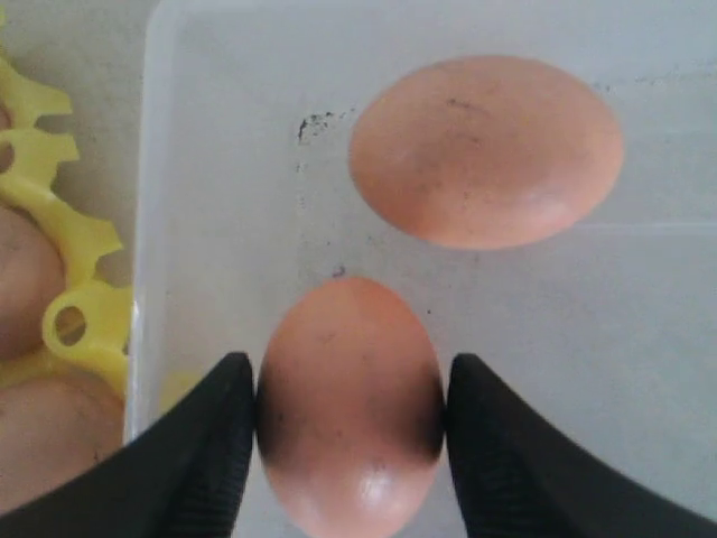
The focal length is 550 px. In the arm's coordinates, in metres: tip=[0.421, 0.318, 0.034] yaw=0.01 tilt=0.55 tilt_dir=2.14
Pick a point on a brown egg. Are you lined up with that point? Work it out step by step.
Brown egg: at (351, 404)
Where the gripper would land: (354, 392)
Error right in the picture ≈ 0.004 m
Error up in the picture ≈ 0.001 m
Picture right, in the arm's axes = (cos(yaw), sin(yaw)) = (cos(0.01), sin(0.01)) = (1.000, 0.010)
Picture up, in the arm's axes = (-sin(yaw), cos(yaw)) = (-0.010, 1.000)
Move = error right · picture right + error up · picture up = 0.004 · (1.000, 0.010) + 0.001 · (-0.010, 1.000) = (0.004, 0.001) m
Target = tip + move = (0.421, 0.318) + (0.004, 0.001) = (0.425, 0.319) m
Distance to move = √(0.004² + 0.001²) = 0.004 m
Lined up (within 0.02 m)? 0.004 < 0.02, so yes
